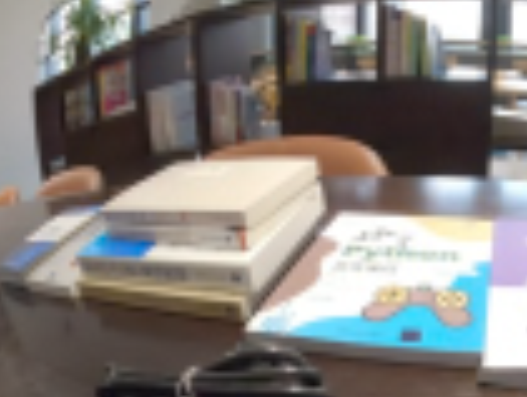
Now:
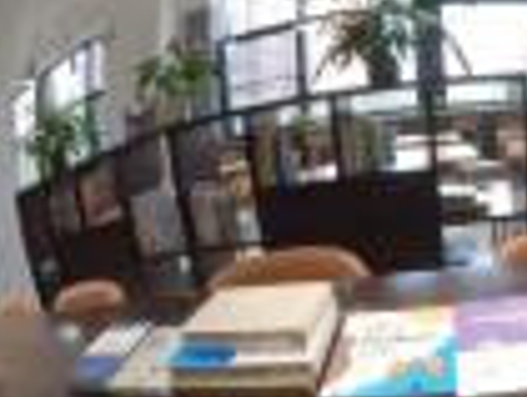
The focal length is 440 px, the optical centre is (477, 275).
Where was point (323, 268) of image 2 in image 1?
[329, 159]
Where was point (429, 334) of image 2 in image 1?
[451, 253]
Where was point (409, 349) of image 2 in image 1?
[414, 270]
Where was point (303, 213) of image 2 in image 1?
[331, 116]
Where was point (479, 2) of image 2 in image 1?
out of view
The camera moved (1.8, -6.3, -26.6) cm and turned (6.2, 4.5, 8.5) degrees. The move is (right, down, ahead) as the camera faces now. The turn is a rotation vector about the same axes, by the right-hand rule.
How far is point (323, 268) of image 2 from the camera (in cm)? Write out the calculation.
In image 1: (329, 159)
Lens distortion: too large to triangulate
Depth by eye: about 102.6 cm
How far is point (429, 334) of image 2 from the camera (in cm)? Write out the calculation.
In image 1: (451, 253)
Lens distortion: small
With the camera's turn undone = (451, 253) rotated by (-6.2, -4.5, -8.5) degrees = (417, 307)
Disparity in y = 307 - 334 = -27 px
Pixels from centre = 307 - 275 = 32 px
Depth = (focal length * move down - pixels from centre * move ahead) / disparity = (440 * (-6.3) - 32 * (-26.6)) / (-27) = (-2772 - (-851.2)) / (-27) = -1920.8 / (-27) = 71.1 cm
